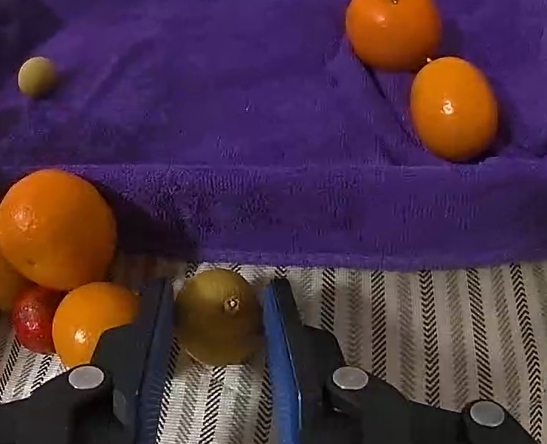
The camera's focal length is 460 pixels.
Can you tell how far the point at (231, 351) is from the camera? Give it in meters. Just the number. 0.12
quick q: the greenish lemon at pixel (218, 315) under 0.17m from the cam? yep
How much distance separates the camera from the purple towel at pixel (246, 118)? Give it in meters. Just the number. 0.19
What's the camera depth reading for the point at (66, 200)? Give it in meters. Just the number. 0.12
